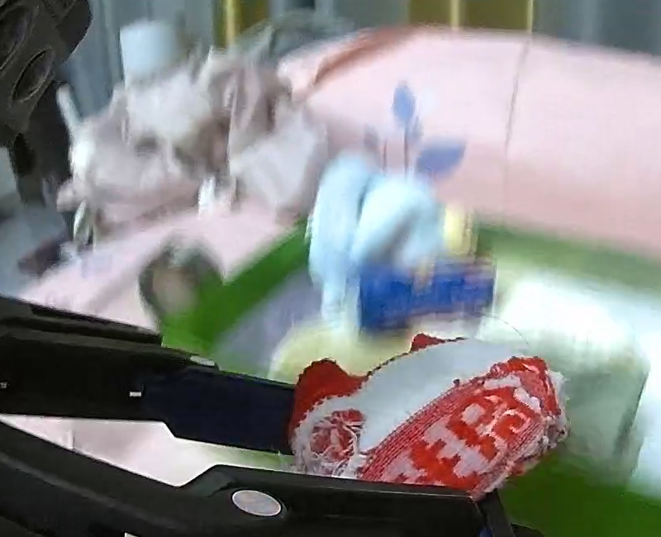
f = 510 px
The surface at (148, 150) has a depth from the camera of fifty-five centimetres.
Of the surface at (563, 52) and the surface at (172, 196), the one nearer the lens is the surface at (563, 52).
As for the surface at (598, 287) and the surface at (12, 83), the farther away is the surface at (598, 287).
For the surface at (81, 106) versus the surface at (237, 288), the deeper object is the surface at (81, 106).
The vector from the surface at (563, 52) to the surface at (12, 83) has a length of fifty-two centimetres.
